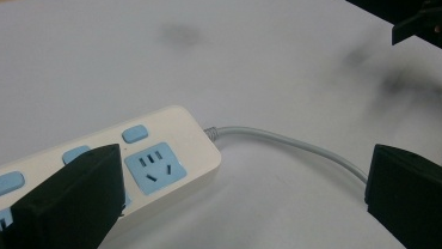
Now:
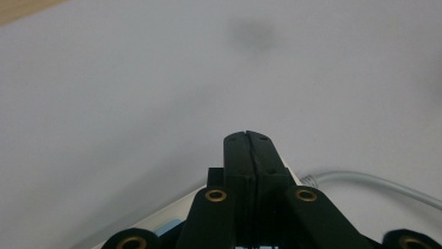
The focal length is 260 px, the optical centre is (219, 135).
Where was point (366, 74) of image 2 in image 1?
[274, 67]
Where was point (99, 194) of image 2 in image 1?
[23, 142]
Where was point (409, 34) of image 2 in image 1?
[312, 42]
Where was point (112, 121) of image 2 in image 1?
[45, 89]
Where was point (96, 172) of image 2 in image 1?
[22, 126]
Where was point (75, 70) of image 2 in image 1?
[15, 50]
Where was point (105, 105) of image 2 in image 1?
[40, 77]
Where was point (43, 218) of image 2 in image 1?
out of view
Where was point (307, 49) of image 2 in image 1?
[226, 47]
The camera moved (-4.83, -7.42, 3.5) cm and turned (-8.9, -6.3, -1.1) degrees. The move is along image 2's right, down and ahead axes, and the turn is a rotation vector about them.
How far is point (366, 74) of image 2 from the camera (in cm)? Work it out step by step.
Match in image 1: (274, 67)
Lens distortion: small
Without the rotation = (274, 67) rotated by (8.9, 6.3, 1.1) degrees = (311, 20)
Parallax in x = 311 - 366 = -55 px
Pixels from centre = 311 - 219 = 92 px
Depth = (focal length · move right - pixels from centre · move ahead) / parallax = (260 · (-4.83) - 92 · 3.5) / (-55) = (-1255.8 - 322) / (-55) = -1577.8 / (-55) = 28.7 cm
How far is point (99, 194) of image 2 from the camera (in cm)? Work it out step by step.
Match in image 1: (23, 142)
Lens distortion: small
Without the rotation = (23, 142) rotated by (8.9, 6.3, 1.1) degrees = (63, 99)
Parallax in y = 99 - 194 = -95 px
Pixels from centre = 99 - 135 = -36 px
Depth = (focal length · move down - pixels from centre · move ahead) / parallax = (260 · (-7.42) - (-36) · 3.5) / (-95) = (-1929.2 - (-126)) / (-95) = -1803.2 / (-95) = 19.0 cm
